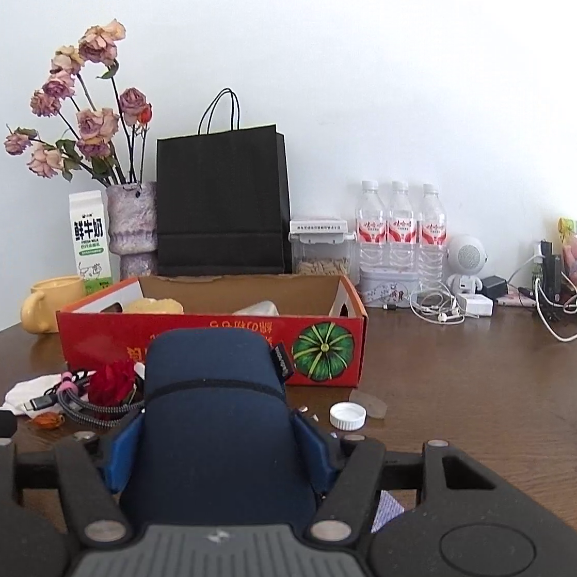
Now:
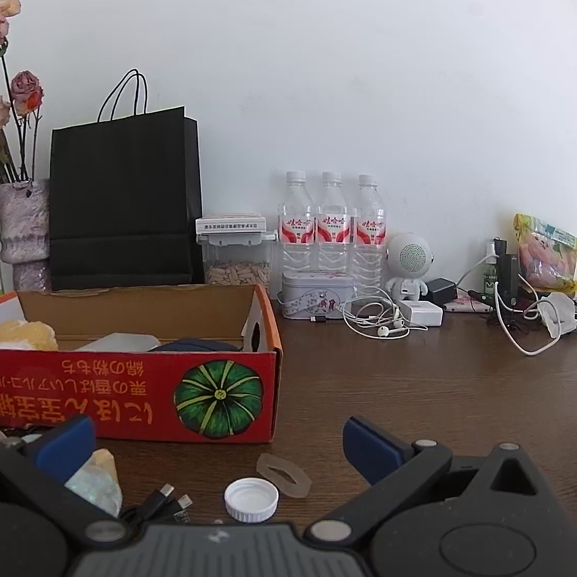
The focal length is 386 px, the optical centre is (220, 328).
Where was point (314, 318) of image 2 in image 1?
[386, 306]
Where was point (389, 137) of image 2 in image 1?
[448, 150]
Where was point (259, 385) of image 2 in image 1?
[352, 341]
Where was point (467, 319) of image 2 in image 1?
[516, 312]
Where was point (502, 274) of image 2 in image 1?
[548, 272]
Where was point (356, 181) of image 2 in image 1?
[420, 189]
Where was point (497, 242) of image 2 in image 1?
[543, 243]
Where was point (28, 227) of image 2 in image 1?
[138, 223]
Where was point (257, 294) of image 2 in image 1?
[342, 282]
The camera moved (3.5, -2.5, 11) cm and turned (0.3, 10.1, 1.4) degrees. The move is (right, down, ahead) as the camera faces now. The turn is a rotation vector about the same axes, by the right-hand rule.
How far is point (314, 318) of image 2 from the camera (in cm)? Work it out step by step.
In image 1: (386, 306)
Lens distortion: too large to triangulate
Depth by eye ≈ 55.3 cm
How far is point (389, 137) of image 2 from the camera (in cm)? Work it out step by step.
In image 1: (448, 150)
Lens distortion: too large to triangulate
Depth by eye ≈ 58.3 cm
